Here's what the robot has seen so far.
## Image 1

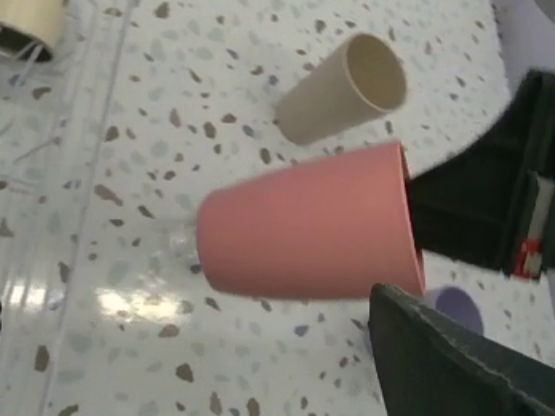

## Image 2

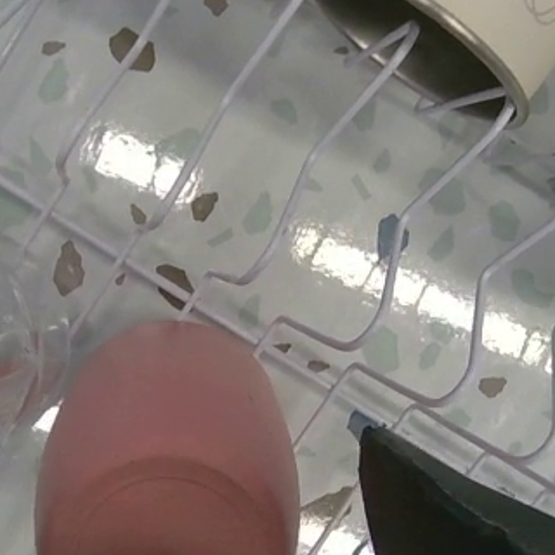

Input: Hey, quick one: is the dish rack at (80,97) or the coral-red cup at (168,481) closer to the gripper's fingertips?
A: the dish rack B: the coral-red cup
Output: B
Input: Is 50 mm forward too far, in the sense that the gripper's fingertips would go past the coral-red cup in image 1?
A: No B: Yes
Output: A
